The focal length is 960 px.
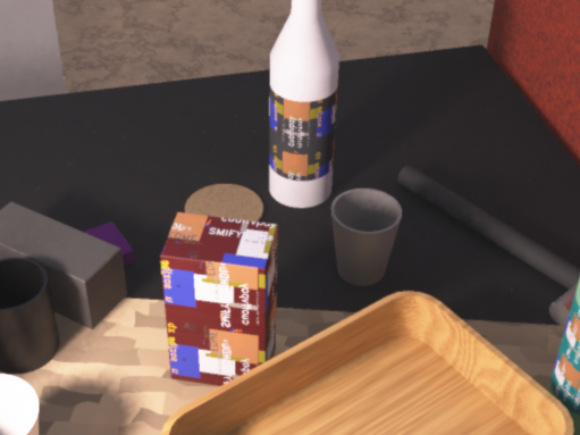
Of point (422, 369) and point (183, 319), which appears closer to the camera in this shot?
point (183, 319)

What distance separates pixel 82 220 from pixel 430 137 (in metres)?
0.462

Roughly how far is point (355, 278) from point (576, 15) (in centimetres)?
45.4

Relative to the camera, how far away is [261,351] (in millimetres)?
892

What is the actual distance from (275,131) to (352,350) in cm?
28.3

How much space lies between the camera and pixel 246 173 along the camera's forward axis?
47.18 inches

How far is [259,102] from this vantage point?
132.0 cm

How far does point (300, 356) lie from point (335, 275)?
180mm

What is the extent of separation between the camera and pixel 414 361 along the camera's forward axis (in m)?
0.961

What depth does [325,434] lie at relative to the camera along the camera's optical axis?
891mm

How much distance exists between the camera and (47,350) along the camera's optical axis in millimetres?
943

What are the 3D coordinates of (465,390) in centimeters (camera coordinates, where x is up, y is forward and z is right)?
(-16.6, 93.5, 16.9)

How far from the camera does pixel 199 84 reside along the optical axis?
1353 mm

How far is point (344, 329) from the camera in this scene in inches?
36.22

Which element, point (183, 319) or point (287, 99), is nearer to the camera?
point (183, 319)

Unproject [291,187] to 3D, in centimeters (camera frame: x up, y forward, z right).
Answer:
(3.5, 113.2, 0.1)

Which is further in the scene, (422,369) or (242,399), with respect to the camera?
(422,369)
